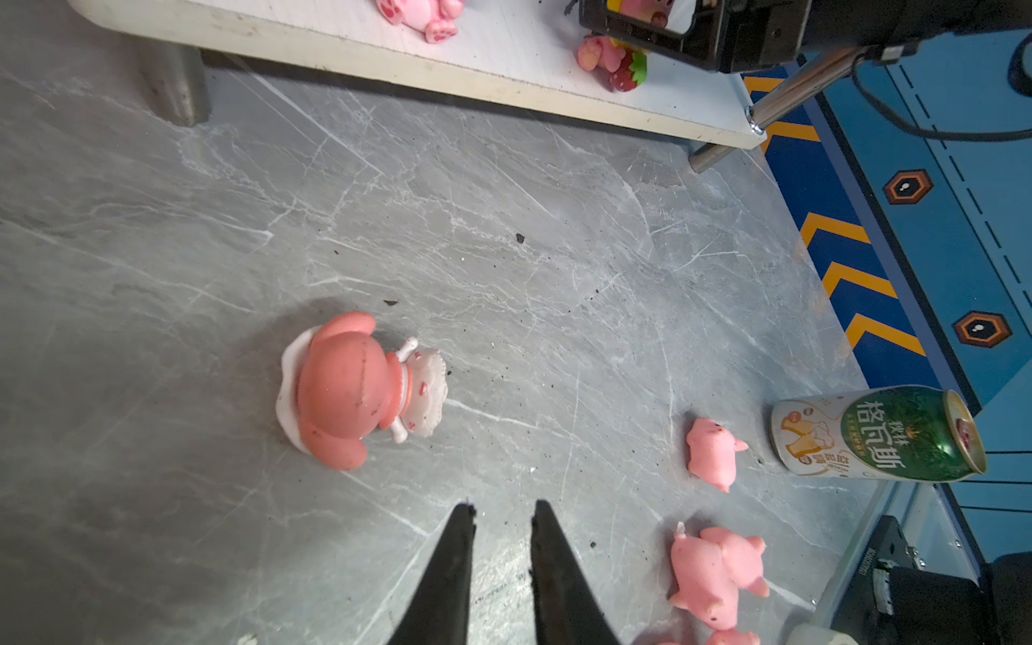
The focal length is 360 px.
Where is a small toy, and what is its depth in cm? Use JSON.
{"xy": [715, 446], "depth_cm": 26.0}
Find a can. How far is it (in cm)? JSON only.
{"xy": [887, 433], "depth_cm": 26.6}
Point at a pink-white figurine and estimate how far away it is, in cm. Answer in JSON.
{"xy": [743, 549], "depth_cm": 23.9}
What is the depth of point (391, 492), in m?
0.167
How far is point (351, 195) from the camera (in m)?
0.197
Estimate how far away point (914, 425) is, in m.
0.257
